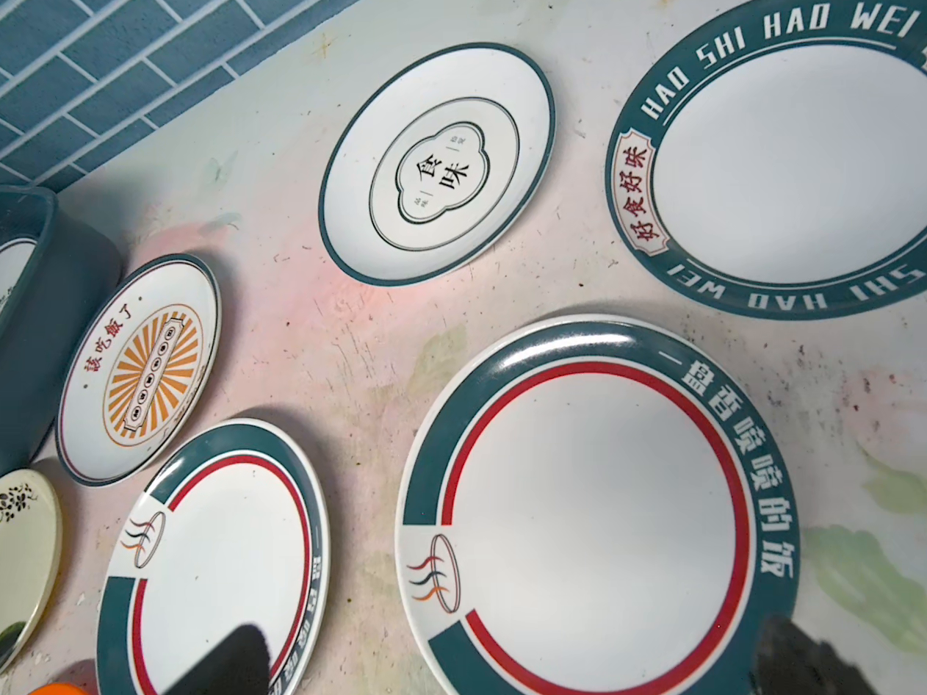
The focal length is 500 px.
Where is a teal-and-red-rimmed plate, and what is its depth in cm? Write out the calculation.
Position in the image: (593, 533)
Endpoints: (395, 543), (799, 543)
Size in pixels = 799 − 395 = 404 px
Real size ≈ 18.1 cm
Distance from the camera = focal length × real size / size in pixels = 500 × 18.1 / 404 = 22.4 cm
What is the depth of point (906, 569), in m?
0.189
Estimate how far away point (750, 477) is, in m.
0.208
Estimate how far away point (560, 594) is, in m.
0.234
